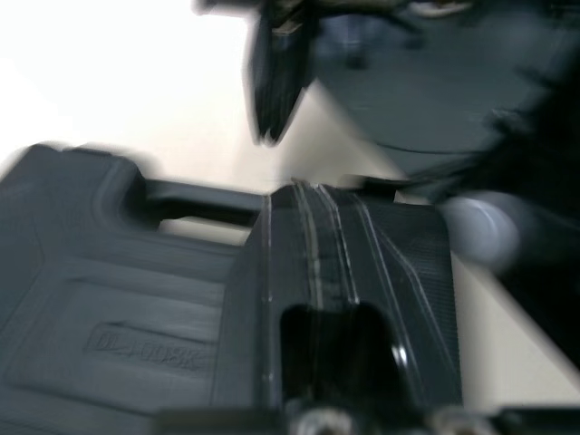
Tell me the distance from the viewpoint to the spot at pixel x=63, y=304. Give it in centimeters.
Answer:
11.3 cm
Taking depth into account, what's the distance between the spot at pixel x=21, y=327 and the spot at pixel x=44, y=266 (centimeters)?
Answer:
2.2 cm
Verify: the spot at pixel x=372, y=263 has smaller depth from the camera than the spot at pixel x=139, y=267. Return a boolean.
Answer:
true
